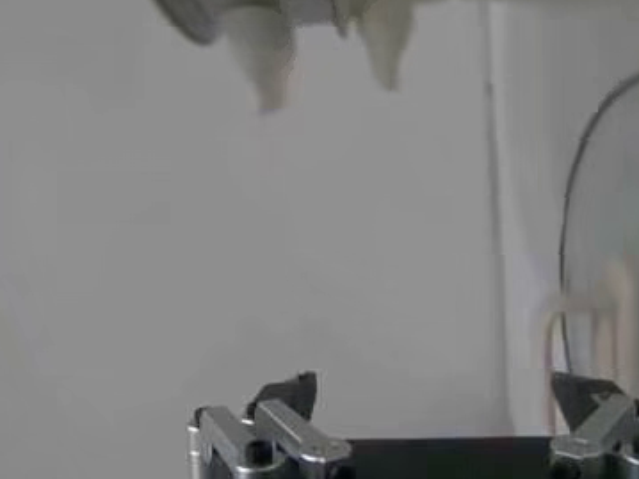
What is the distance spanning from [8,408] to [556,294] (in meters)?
0.605

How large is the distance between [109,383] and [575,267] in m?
0.523

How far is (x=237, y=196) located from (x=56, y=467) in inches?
15.18

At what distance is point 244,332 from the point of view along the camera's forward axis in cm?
66.0

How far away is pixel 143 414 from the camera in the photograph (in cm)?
69.2

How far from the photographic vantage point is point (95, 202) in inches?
24.89

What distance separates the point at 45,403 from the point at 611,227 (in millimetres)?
629

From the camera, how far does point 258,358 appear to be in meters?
0.667

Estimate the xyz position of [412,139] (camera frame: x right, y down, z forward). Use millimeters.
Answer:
(97, -103, 598)

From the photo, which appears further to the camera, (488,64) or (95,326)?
(95,326)

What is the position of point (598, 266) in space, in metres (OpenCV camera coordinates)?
(0.176, 0.017, 0.347)

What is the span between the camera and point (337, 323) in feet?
2.139

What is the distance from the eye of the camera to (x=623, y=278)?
12.38 inches

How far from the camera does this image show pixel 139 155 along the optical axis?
0.618m

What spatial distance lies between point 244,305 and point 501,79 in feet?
1.164

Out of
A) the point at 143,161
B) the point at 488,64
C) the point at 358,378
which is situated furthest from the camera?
the point at 358,378

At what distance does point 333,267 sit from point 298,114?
164 mm

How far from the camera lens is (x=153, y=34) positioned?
1.929 ft

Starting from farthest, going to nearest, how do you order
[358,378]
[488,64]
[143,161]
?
[358,378]
[143,161]
[488,64]

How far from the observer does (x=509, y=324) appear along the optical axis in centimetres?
61.2

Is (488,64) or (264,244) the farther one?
(264,244)

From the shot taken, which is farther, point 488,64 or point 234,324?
point 234,324

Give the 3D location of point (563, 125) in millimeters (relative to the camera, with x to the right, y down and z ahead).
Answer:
(170, -80, 389)
